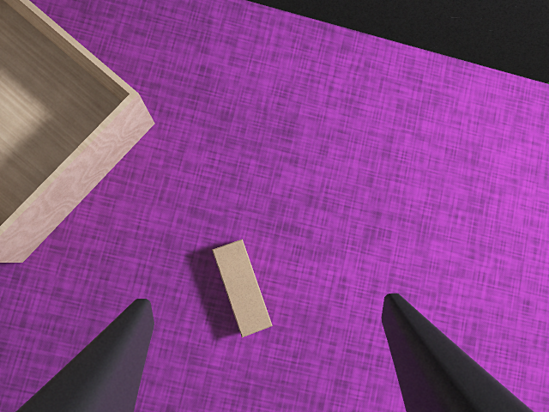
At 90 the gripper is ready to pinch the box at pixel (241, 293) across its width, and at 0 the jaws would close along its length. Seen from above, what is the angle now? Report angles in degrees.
71 deg

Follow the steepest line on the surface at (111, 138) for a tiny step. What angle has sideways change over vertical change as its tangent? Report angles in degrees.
0 deg

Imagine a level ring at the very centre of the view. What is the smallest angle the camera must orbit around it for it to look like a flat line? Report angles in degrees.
81 deg

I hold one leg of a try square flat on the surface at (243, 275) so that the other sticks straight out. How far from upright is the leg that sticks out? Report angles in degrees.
0 deg

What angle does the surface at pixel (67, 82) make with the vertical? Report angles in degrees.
90 deg

